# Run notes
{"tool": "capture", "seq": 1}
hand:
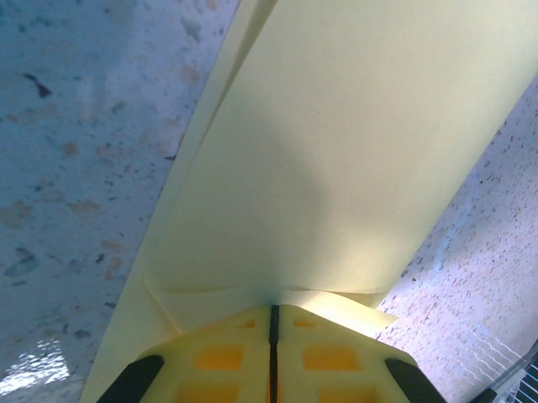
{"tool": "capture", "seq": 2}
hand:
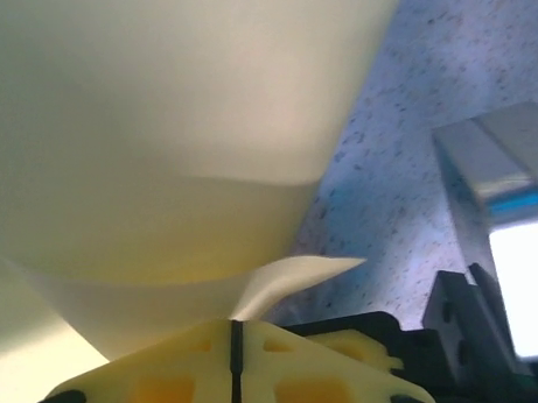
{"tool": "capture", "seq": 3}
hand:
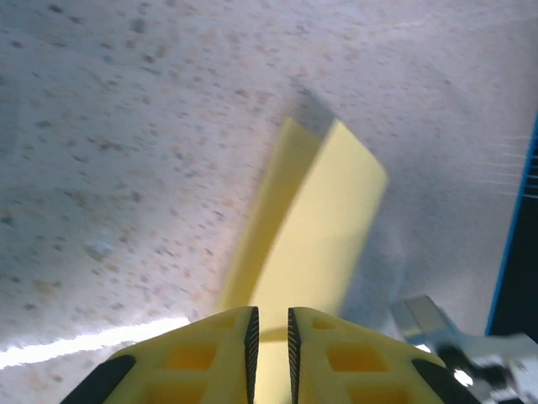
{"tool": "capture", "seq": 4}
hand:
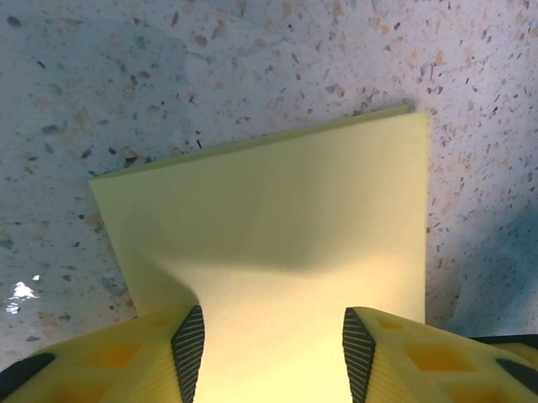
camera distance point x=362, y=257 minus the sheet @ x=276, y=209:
2.0 centimetres.
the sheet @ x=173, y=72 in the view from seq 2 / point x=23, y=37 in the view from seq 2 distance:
2.8 centimetres.
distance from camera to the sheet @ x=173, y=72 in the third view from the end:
8.6 centimetres.
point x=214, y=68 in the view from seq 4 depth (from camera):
7.7 centimetres.
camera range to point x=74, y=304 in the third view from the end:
9.3 centimetres.
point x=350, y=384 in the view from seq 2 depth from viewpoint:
6.8 centimetres.
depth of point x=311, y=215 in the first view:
8.4 centimetres.
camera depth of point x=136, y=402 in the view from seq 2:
6.8 centimetres.
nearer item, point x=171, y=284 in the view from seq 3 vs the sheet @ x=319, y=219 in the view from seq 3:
Point x=171, y=284 in the view from seq 3.
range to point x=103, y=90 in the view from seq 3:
9.8 centimetres.
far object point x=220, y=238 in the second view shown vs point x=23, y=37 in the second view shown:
Point x=220, y=238 in the second view shown.
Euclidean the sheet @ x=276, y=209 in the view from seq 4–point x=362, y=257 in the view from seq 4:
4.1 centimetres.
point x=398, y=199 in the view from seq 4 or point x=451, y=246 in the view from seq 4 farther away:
Point x=451, y=246 in the view from seq 4.
